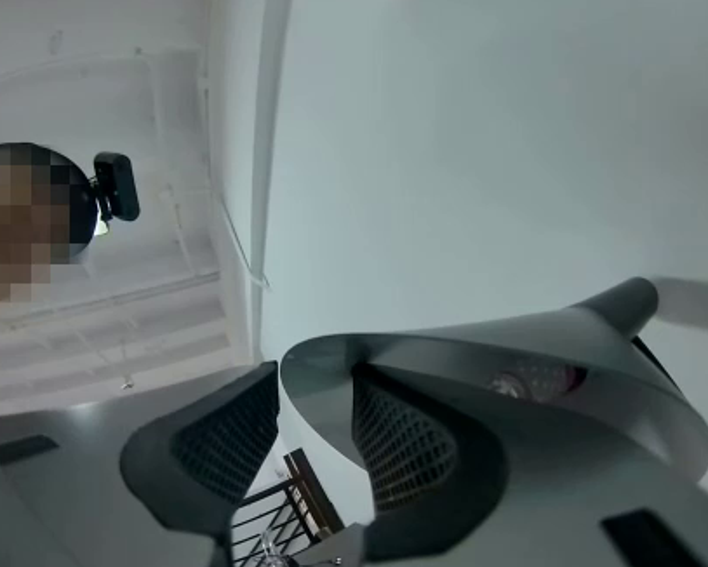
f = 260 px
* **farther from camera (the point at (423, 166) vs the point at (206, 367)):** the point at (206, 367)
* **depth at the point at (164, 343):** 137.0 inches
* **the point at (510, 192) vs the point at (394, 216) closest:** the point at (510, 192)
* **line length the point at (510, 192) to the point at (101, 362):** 196.6 inches
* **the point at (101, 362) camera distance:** 116.3 inches
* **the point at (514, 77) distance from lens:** 8.4 inches
